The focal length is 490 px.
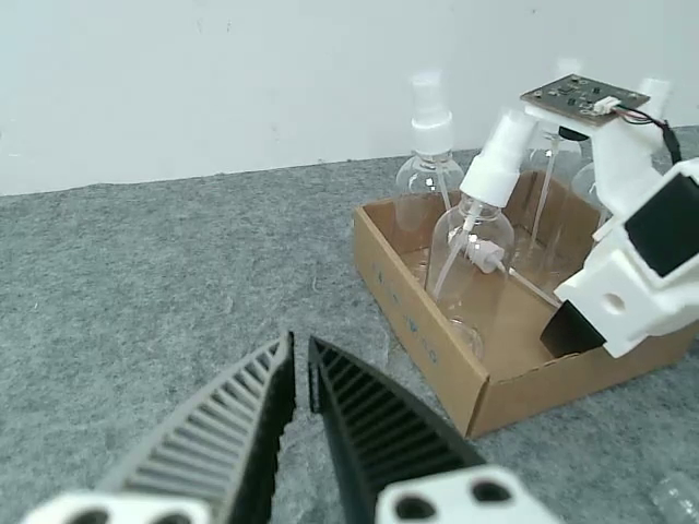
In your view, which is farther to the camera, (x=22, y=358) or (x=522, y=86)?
(x=522, y=86)

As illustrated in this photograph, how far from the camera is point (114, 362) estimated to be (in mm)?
303

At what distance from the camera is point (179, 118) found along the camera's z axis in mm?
451

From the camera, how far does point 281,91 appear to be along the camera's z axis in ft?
1.486

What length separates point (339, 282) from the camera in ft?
1.184

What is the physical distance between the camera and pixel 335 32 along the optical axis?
43.0cm

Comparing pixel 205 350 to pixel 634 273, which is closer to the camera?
pixel 634 273

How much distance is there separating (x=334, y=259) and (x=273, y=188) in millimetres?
121

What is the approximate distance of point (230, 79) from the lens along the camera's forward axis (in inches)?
17.25

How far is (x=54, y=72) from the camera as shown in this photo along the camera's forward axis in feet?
1.337

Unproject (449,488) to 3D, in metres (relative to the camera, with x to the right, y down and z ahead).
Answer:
(0.015, 0.033, 0.073)

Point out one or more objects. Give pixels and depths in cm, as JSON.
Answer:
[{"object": "box", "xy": [421, 321], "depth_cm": 27.5}, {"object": "white wall", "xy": [220, 76], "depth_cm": 43.5}]

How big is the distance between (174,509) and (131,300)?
304 mm

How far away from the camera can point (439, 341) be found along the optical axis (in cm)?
25.8

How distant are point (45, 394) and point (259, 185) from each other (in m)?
0.253

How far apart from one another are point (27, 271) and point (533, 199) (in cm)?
38.6

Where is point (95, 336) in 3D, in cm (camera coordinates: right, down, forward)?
(-16.3, 4.6, 32.0)

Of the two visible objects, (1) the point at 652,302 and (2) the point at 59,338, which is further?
(2) the point at 59,338
